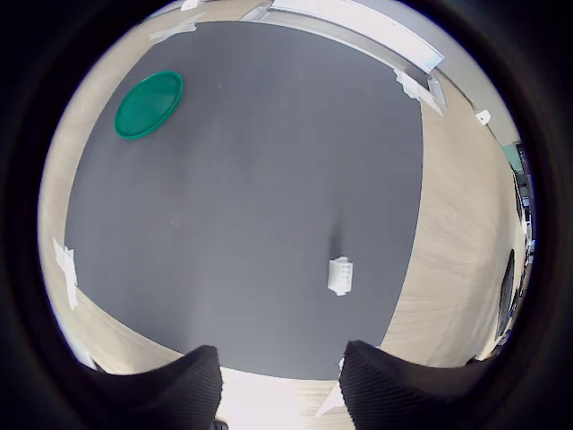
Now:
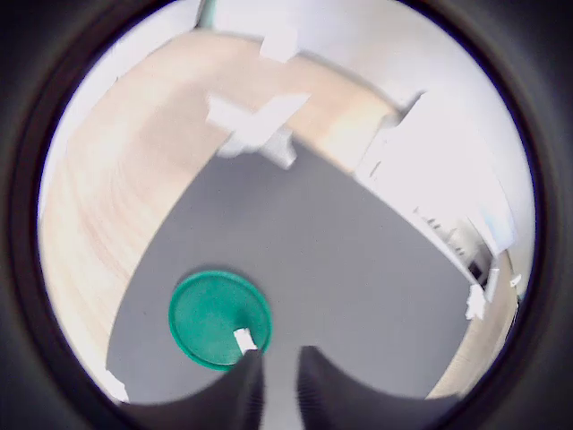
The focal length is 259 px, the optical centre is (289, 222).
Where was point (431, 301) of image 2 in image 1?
[331, 63]
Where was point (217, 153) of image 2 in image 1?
[154, 43]
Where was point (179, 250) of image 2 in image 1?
[128, 84]
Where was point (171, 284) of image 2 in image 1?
[120, 102]
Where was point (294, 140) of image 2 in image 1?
[198, 22]
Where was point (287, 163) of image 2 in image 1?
[193, 29]
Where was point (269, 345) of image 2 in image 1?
[180, 102]
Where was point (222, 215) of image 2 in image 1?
[154, 58]
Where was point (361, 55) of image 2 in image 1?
out of view
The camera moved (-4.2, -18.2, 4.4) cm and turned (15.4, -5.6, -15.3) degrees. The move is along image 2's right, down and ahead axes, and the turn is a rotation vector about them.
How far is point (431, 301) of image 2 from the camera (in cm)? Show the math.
Match in image 1: (331, 63)
Lens distortion: too large to triangulate
Depth by eye ≈ 21.5 cm
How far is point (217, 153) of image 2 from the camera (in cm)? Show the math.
Match in image 1: (154, 43)
Lens distortion: too large to triangulate
Depth by eye ≈ 21.7 cm
